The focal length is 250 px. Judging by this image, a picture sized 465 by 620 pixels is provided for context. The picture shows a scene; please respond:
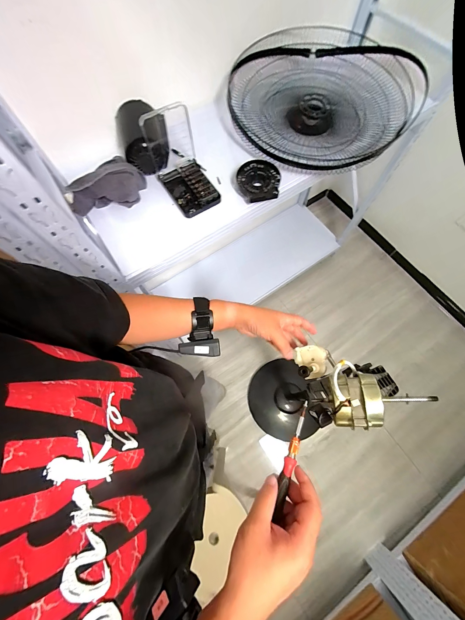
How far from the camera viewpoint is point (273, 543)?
0.809ft

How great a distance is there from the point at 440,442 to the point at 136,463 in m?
1.611

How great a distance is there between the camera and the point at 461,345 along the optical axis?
1.439 m

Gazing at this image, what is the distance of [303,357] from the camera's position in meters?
0.466

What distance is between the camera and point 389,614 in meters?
0.849

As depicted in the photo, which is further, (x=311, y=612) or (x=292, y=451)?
(x=311, y=612)

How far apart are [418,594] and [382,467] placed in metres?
0.467

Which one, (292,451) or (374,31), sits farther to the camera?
(374,31)

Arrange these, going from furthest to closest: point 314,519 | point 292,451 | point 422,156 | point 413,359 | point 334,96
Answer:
point 413,359 > point 422,156 > point 334,96 > point 292,451 > point 314,519

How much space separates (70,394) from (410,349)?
1.712 metres

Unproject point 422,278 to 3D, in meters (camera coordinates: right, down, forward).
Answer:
(1.223, -0.203, 1.624)

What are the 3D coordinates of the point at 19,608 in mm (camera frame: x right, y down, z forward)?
(-125, 176, 148)

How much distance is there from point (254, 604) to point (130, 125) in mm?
1060

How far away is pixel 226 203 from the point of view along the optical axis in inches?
26.89

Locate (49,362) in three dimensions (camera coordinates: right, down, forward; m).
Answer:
(-0.154, 0.044, 0.211)

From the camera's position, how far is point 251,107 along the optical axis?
0.807m

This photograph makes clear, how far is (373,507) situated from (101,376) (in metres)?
1.508

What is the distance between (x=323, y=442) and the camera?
1.295 m

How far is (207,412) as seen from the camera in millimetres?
745

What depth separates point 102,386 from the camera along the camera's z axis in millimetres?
260

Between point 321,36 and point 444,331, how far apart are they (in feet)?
5.103

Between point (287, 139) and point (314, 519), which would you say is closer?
point (314, 519)

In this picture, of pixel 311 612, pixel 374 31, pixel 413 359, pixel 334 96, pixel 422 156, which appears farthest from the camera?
pixel 413 359
